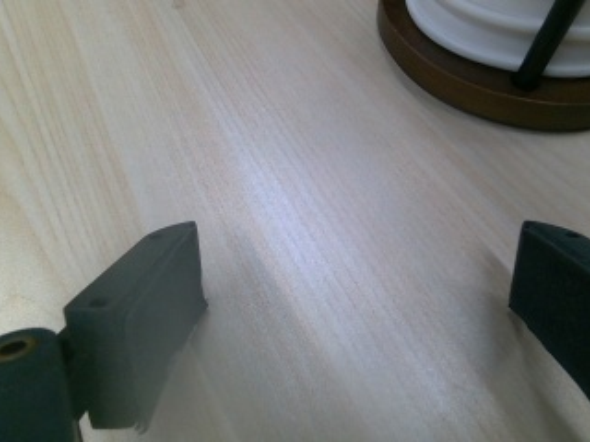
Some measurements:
Determine the additional camera distance of the surface at column 417, row 74 over the surface at column 286, row 328. (in m) No need to be exact. Use a full sentence.
Answer: The distance from the camera to the surface at column 417, row 74 exceeds that to the surface at column 286, row 328 by 0.03 metres.
Of the surface at column 467, row 279 and the surface at column 430, row 52, which lies nearer to the camera? Use a full sentence.
Answer: The nearer to the camera, of the surface at column 467, row 279 and the surface at column 430, row 52, is the surface at column 467, row 279.
dist the surface at column 430, row 52 to the surface at column 467, row 279 in m? No need to be exact. Use a full sentence.
Answer: Between the surface at column 430, row 52 and the surface at column 467, row 279, the distance is 0.07 metres.
Could you estimate how far the surface at column 39, row 260 is from the camera in m? No need to be exact. Use a full sentence.
Answer: The surface at column 39, row 260 appears at a camera distance of 0.11 metres.
Please tell me whether the surface at column 21, row 218 or the surface at column 188, row 242 is farther from the camera. Use a full sentence.
Answer: When the surface at column 21, row 218 and the surface at column 188, row 242 are compared by camera distance, the farther is the surface at column 21, row 218.
Using depth, how far is the surface at column 286, row 328 from the surface at column 39, row 260 in m? No need to be exact. Use a full sentence.
Answer: The Euclidean distance from the surface at column 286, row 328 to the surface at column 39, row 260 measures 0.07 metres.
